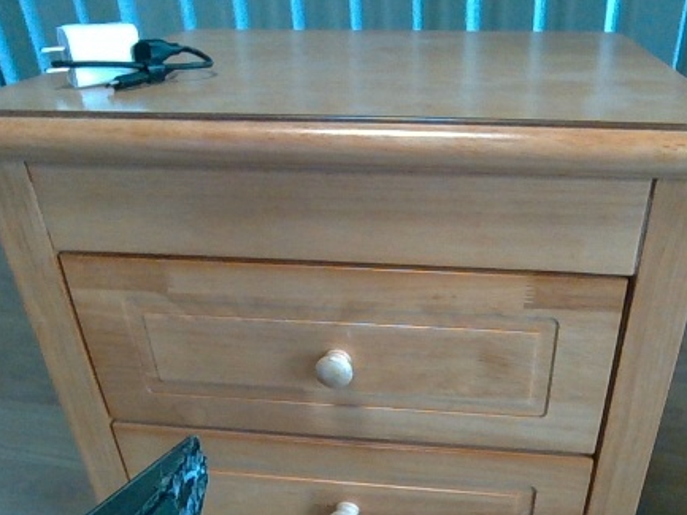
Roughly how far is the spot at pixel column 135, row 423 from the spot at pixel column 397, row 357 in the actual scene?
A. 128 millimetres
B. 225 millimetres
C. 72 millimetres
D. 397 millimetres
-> B. 225 millimetres
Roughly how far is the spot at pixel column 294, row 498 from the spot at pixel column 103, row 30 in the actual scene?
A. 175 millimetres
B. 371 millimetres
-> B. 371 millimetres
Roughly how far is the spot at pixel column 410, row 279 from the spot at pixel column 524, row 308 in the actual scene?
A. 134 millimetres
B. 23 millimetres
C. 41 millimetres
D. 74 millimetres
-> D. 74 millimetres
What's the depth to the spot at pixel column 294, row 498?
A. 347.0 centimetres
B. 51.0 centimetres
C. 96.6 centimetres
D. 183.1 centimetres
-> B. 51.0 centimetres
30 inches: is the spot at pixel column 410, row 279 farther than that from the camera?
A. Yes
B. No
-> B. No
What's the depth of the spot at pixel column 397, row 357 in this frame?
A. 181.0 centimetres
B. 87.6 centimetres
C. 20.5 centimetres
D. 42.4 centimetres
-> D. 42.4 centimetres
